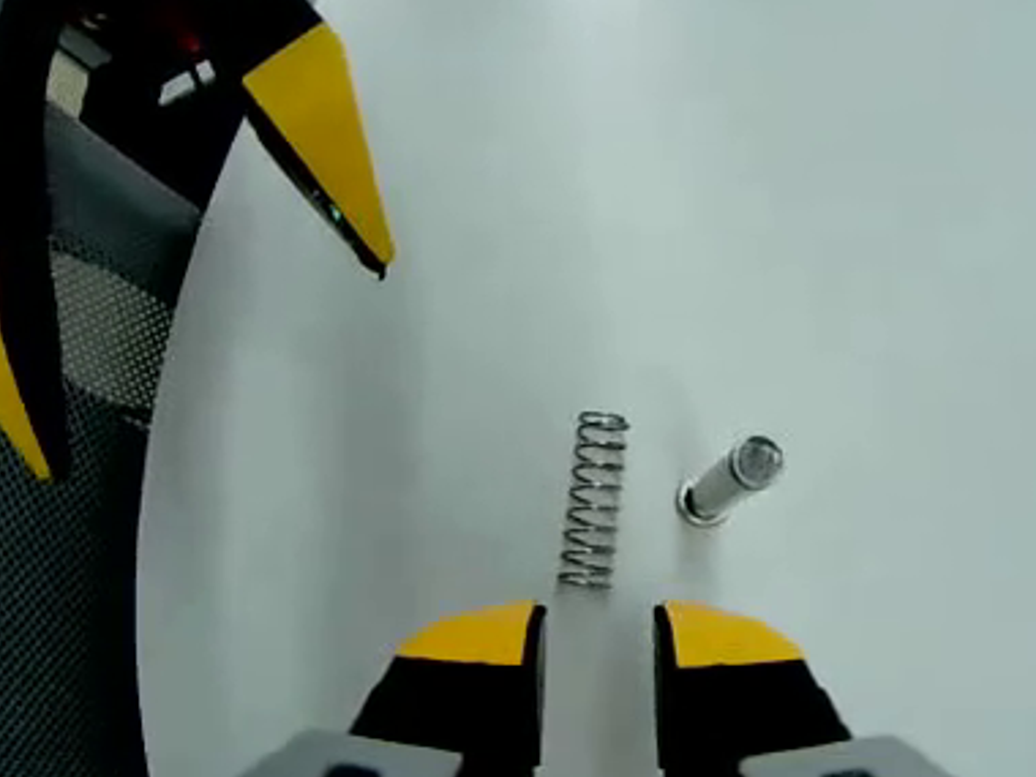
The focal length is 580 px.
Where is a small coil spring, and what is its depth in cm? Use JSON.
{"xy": [601, 451], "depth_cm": 17.2}
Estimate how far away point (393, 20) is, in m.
0.27
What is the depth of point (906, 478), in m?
0.17
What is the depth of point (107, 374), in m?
0.21
